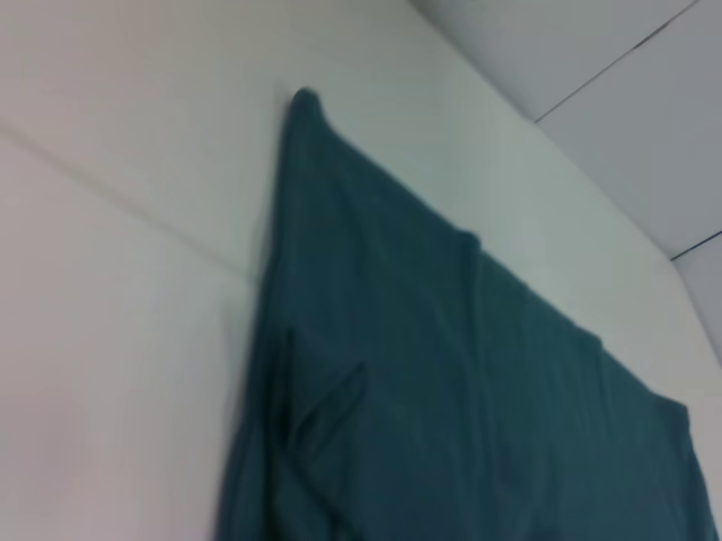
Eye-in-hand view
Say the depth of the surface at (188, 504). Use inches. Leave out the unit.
9.7
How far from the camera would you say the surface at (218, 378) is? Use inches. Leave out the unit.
11.3
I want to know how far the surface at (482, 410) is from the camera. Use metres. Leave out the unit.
0.426
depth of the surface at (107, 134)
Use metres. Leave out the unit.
0.317
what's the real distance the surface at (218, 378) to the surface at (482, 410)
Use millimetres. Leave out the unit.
199
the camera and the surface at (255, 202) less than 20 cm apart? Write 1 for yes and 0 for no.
0
